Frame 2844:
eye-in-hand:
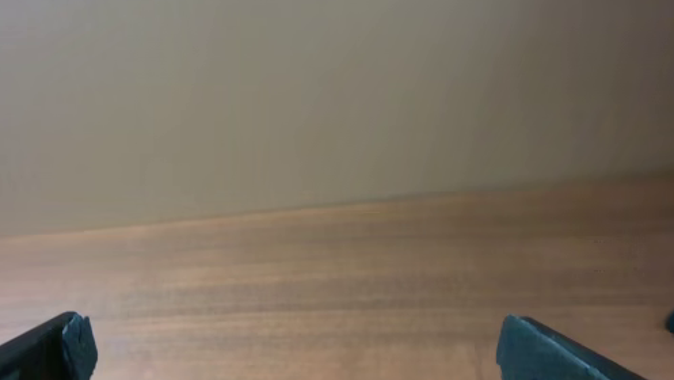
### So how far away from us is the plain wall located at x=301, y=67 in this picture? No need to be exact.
Its depth is about 0.58 metres.

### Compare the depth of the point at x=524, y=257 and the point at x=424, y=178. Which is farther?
The point at x=424, y=178 sits farther back.

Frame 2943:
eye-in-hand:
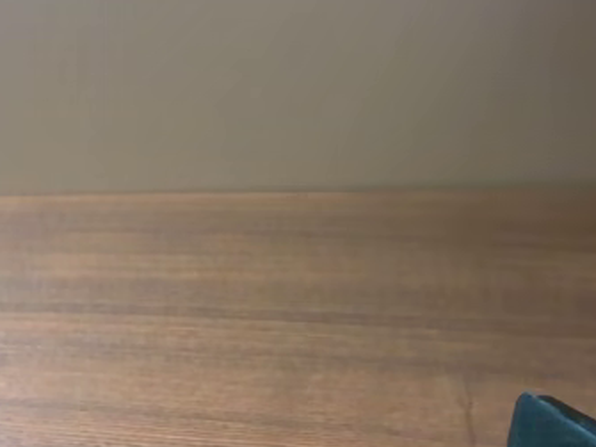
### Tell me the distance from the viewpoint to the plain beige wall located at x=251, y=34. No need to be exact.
Roughly 0.56 metres from the viewpoint.

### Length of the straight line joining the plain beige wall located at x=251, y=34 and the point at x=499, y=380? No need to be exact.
The distance is about 0.38 metres.

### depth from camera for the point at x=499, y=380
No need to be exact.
It's 0.37 metres away.

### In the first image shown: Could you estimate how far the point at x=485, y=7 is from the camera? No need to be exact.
Its depth is about 0.54 metres.

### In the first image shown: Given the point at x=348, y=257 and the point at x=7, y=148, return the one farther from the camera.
That's the point at x=7, y=148.

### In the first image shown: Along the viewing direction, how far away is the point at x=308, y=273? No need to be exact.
About 0.52 metres from the camera.

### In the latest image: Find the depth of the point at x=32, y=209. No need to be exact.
Approximately 0.62 metres.

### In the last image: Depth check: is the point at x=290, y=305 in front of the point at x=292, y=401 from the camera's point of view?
No

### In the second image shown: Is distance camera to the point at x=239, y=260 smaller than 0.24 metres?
No

